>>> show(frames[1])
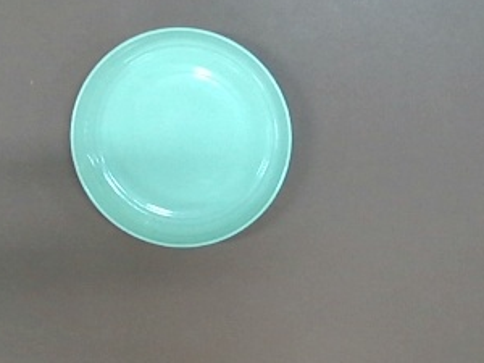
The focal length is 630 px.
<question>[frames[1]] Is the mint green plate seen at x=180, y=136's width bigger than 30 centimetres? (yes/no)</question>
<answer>No</answer>
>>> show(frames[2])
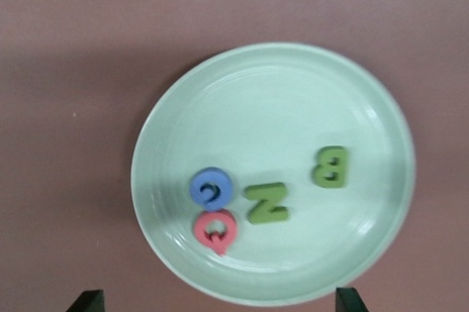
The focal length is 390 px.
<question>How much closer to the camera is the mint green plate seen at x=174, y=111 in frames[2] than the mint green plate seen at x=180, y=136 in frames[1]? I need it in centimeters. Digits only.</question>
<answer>31.7</answer>
